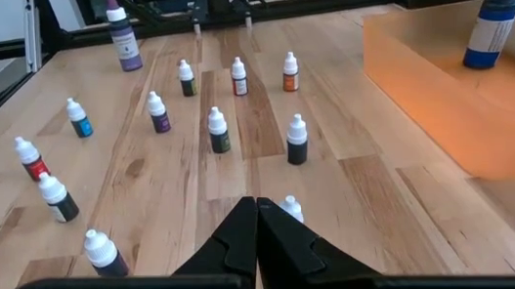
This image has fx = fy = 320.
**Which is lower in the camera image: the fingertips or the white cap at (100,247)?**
the white cap at (100,247)

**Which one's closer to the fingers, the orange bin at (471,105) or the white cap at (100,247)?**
white cap

